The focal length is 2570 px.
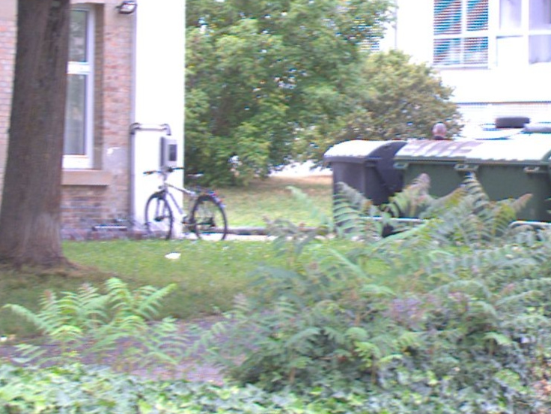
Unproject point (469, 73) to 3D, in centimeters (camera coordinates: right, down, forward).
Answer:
(493, -336, 6519)

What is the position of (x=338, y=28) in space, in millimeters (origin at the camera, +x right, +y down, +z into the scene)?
(1268, -3545, 51426)

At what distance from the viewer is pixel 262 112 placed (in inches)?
2108

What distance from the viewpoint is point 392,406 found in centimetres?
1072

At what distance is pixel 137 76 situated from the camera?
3566cm

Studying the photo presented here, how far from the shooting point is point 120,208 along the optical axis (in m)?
35.5

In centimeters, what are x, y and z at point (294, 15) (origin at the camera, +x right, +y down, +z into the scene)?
(39, -383, 5155)

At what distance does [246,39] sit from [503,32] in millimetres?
15355

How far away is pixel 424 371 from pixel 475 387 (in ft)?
1.01

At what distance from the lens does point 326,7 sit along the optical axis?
5100 cm

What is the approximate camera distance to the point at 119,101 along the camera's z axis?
35.7 metres

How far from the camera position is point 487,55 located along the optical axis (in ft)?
212

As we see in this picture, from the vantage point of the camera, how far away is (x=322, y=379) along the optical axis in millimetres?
10781

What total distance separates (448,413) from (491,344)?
96 centimetres

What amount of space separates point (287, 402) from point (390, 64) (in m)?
50.1

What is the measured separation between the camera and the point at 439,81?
60456 mm
